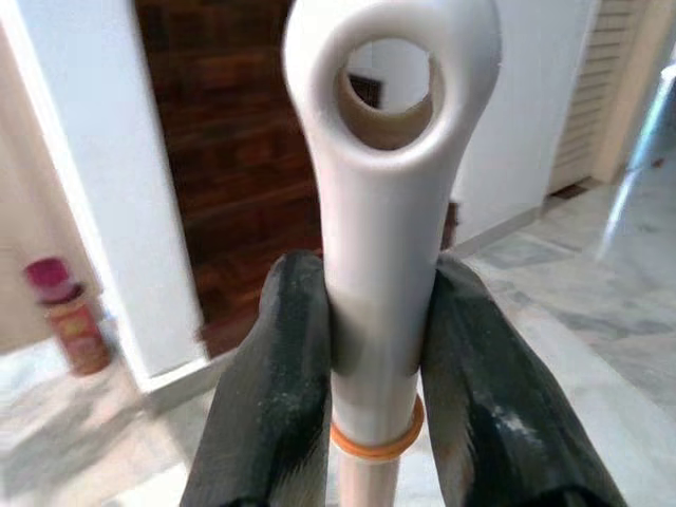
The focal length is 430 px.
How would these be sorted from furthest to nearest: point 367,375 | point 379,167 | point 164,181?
point 164,181 > point 367,375 > point 379,167

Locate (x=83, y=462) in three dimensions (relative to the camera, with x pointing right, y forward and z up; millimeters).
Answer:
(-533, 895, -435)

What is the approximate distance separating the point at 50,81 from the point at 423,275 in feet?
2.46

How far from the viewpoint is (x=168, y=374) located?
0.97 m

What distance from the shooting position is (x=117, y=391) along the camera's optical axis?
1.05 metres

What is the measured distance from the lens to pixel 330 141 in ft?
0.20

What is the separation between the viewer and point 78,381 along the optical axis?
1077mm

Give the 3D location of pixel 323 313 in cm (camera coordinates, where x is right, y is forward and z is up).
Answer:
(-0.3, 7.9, -1.1)

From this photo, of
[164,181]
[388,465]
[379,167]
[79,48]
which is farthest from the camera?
[164,181]

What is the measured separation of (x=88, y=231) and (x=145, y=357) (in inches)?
11.54

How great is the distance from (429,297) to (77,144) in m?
0.77

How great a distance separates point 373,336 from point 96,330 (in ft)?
3.87

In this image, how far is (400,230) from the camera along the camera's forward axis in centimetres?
6.8

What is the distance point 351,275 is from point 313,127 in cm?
2.6

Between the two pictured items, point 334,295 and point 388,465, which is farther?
point 388,465

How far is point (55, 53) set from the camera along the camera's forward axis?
614 millimetres

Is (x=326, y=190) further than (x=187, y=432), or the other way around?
(x=187, y=432)

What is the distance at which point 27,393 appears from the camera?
1.05 meters

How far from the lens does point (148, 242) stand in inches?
32.31

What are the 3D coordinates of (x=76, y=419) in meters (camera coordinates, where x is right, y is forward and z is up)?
(-0.601, 0.980, -0.381)

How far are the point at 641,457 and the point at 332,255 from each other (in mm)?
1116

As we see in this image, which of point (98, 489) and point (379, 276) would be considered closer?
point (379, 276)

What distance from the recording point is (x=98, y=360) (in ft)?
3.60
